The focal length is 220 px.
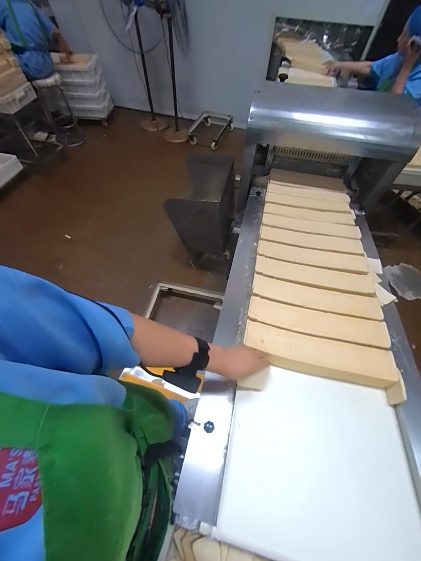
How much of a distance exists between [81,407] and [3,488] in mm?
63

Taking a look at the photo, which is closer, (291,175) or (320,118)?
(320,118)

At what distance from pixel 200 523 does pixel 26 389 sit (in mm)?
443

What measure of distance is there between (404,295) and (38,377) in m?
2.195

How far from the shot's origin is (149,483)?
34.8 centimetres

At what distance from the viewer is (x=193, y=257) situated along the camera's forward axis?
1883 millimetres

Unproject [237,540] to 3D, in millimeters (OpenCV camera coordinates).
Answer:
(47, 455, 392)

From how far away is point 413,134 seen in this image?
825 mm

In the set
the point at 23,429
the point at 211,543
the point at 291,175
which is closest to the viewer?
the point at 23,429

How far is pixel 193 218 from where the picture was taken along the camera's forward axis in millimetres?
1420

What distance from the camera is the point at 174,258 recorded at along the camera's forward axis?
2026 millimetres

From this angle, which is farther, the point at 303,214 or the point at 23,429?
the point at 303,214

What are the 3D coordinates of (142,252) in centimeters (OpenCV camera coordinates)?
(-62.1, -26.0, 204.9)

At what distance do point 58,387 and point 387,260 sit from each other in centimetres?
224.7

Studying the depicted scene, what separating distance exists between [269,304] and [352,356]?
0.232 metres

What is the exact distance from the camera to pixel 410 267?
1802mm

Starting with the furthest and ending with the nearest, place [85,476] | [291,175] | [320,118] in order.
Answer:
[291,175] → [320,118] → [85,476]

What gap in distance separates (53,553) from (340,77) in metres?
2.877

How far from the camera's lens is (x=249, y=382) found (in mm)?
522

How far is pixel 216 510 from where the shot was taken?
0.413m

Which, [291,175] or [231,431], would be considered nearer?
[231,431]

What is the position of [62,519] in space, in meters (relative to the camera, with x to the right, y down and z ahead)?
(-0.100, 0.162, 0.152)

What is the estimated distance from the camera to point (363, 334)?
0.583 m
